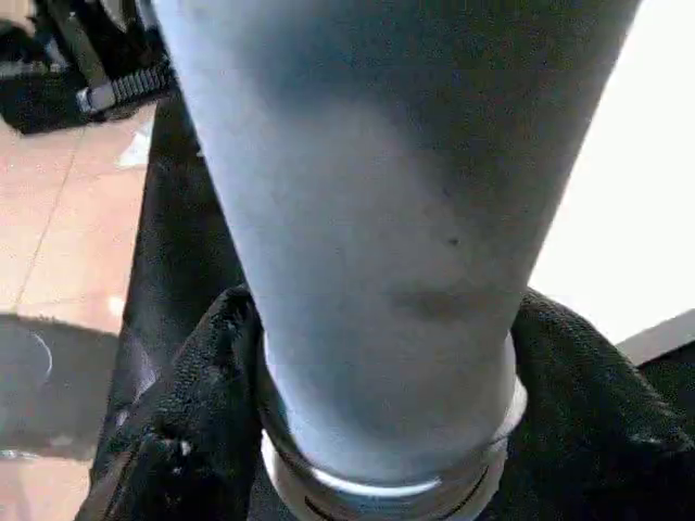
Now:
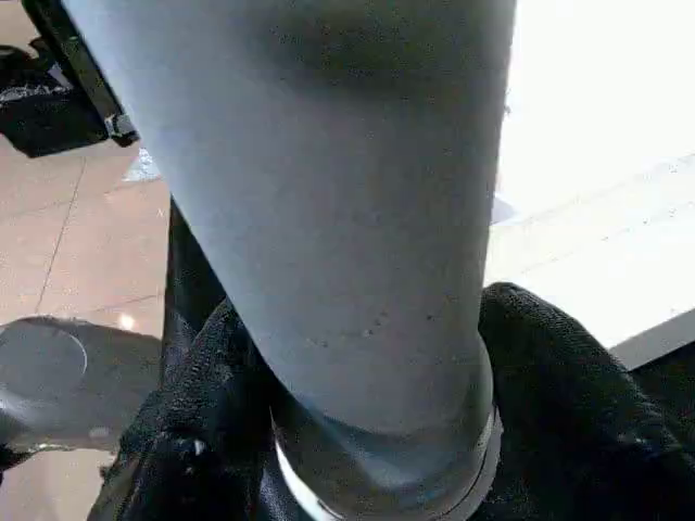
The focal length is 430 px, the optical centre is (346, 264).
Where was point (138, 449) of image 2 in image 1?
on the gripper
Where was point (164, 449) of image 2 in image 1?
on the gripper
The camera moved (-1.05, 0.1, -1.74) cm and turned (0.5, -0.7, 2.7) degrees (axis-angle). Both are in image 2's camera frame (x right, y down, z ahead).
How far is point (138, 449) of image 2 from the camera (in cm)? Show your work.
In image 1: it moves with the camera, so can't triangulate
Estimated depth ≈ 6.1 cm
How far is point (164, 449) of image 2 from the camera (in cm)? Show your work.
In image 1: it moves with the camera, so can't triangulate
Estimated depth ≈ 6.1 cm
